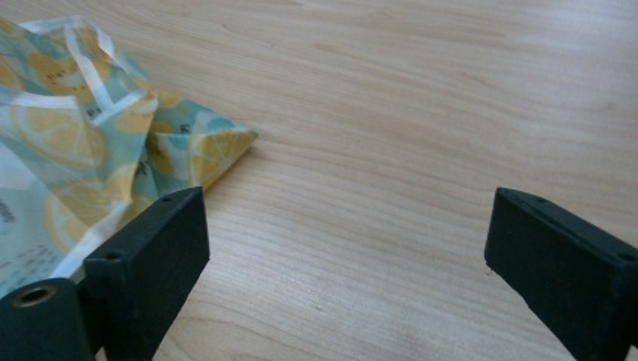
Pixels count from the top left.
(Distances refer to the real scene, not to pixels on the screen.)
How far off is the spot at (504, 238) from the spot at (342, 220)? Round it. 10cm
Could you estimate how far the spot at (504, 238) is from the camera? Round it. 9cm
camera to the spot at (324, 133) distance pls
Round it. 22cm
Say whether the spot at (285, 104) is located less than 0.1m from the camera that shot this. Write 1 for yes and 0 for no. 0
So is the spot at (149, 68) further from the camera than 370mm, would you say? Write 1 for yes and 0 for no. 0
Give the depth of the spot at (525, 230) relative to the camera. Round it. 8cm
